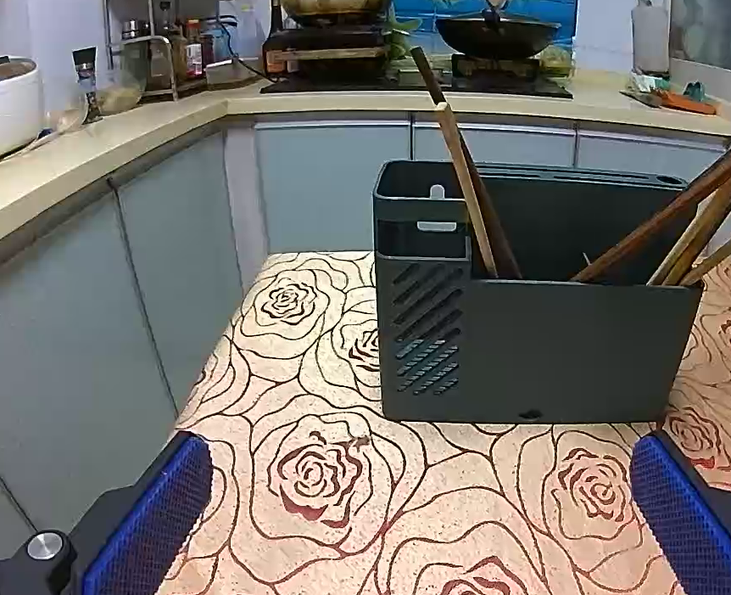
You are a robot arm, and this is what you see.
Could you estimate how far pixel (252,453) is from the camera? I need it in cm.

Roughly 33.7 cm.

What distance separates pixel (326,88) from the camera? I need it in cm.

Roughly 115.2 cm.

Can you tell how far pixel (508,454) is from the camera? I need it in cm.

Roughly 32.3 cm.

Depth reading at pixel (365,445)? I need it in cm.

Roughly 34.0 cm.

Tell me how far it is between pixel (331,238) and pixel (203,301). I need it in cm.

Roughly 34.4 cm.

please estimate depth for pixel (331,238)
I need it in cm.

Roughly 126.3 cm.

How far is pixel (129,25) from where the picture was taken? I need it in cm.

Roughly 118.1 cm.

